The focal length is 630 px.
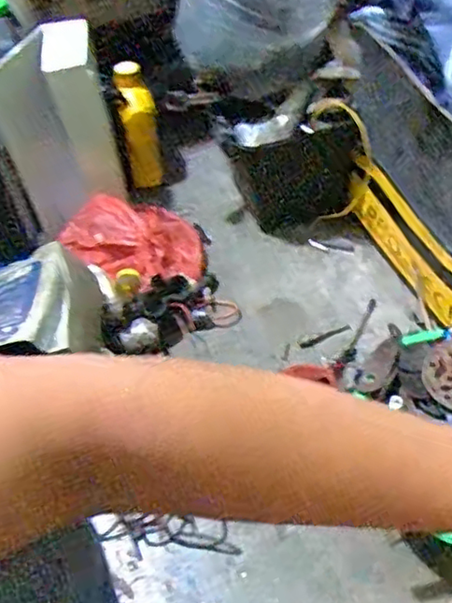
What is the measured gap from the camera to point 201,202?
1145 mm

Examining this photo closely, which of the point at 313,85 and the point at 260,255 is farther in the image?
the point at 260,255

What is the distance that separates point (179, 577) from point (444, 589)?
30.3cm

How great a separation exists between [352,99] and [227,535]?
66.0 centimetres

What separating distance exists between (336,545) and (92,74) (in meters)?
0.761

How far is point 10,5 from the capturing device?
40.01 inches

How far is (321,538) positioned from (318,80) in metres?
0.676

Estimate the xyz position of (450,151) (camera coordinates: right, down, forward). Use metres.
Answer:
(0.301, -0.200, 0.822)

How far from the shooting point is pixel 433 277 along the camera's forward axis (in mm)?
927

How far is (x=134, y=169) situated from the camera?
1.142 meters

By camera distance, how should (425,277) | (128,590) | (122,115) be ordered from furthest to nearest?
(122,115) > (425,277) > (128,590)

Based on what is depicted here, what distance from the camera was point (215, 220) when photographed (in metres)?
1.143

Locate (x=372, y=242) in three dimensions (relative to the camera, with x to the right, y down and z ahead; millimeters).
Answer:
(240, -97, 1019)

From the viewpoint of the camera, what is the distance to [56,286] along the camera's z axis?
82.2 centimetres

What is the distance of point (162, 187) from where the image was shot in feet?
3.778

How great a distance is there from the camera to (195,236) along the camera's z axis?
1014 mm

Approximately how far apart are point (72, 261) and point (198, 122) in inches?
12.39

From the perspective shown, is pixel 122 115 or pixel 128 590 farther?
pixel 122 115

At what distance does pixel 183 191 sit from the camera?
114.5cm

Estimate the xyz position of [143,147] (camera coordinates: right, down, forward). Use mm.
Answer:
(-147, -274, 1101)

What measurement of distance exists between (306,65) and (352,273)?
34.2cm

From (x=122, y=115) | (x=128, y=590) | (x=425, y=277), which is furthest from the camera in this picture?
(x=122, y=115)

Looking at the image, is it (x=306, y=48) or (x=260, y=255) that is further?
(x=260, y=255)
